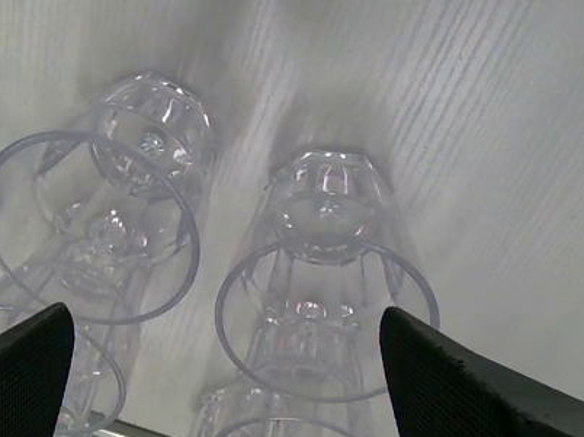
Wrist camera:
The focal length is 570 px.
Out of pixel [170, 106] and pixel [580, 414], the one further from the camera is pixel [170, 106].
Comparing how far pixel [523, 340] and pixel [151, 109] are from the camera, the nearer is pixel [151, 109].
With pixel [401, 349] set to zero depth, pixel [193, 41] sits at 12cm.
The distance from the camera to pixel [291, 365] comes out to 27cm.
From pixel [291, 365] to pixel [401, 349] it is 14cm.
As the crow flies, pixel [580, 414] to pixel [193, 41] is 21cm.
